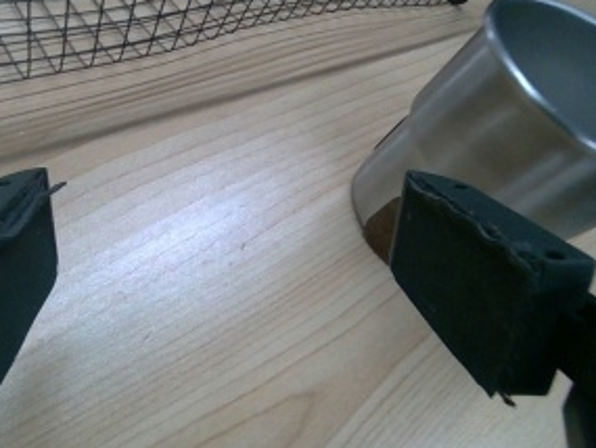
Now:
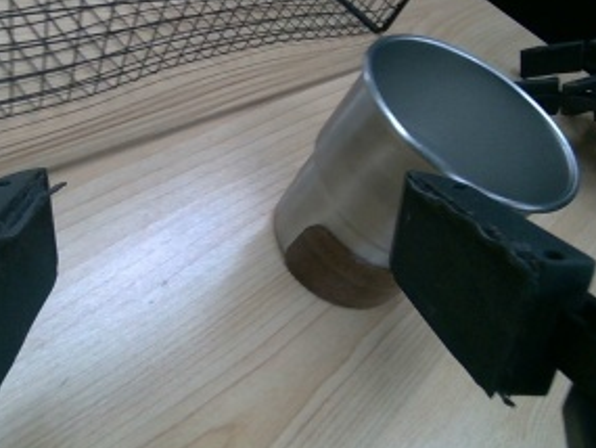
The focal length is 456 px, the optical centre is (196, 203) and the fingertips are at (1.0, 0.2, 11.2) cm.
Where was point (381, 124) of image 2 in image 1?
[506, 85]
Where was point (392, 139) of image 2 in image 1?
[517, 101]
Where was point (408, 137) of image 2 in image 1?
[540, 98]
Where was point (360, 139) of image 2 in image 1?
[475, 101]
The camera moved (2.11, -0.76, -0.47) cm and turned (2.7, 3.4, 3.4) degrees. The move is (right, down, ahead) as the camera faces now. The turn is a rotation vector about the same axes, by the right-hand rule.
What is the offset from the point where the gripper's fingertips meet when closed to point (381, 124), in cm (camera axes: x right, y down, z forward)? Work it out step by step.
In image 1: (506, 85)
Lens distortion: small
Without the rotation = (506, 85) rotated by (-2.7, -3.4, -3.4) degrees = (458, 95)
Shift in x = 458 - 381 = 77 px
Pixels from centre = 458 - 196 = 262 px
Depth = (focal length * move right - pixels from centre * move ahead) / shift = (456 * 2.11 - 262 * (-0.47)) / 77 = (962.16 - (-123.14)) / 77 = 1085.3 / 77 = 14.1 cm
Right of the camera = (x - centre x) * depth / focal length = (381 - 196) * 14.1 / 456 = 5.7 cm
Down from the camera = (y - centre y) * depth / focal length = (124 - 203) * 14.1 / 456 = -2.4 cm
From the fingertips = (right, down, depth) - fingertips = (5.7, -2.4, 14.1) - (1.0, 0.2, 11.2) = (4.7, -2.6, 2.9) cm
Between the fingers? no
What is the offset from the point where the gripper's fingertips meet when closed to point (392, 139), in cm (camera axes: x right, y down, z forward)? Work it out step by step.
In image 1: (517, 101)
Lens distortion: small
Without the rotation = (517, 101) rotated by (-2.7, -3.4, -3.4) degrees = (470, 110)
Shift in x = 470 - 392 = 78 px
Pixels from centre = 470 - 196 = 274 px
Depth = (focal length * move right - pixels from centre * move ahead) / shift = (456 * 2.11 - 274 * (-0.47)) / 78 = (962.16 - (-128.78)) / 78 = 1090.94 / 78 = 14.0 cm
Right of the camera = (x - centre x) * depth / focal length = (392 - 196) * 14.0 / 456 = 6.0 cm
Down from the camera = (y - centre y) * depth / focal length = (139 - 203) * 14.0 / 456 = -2.0 cm
From the fingertips = (right, down, depth) - fingertips = (6.0, -2.0, 14.0) - (1.0, 0.2, 11.2) = (5.0, -2.2, 2.8) cm
Between the fingers? no
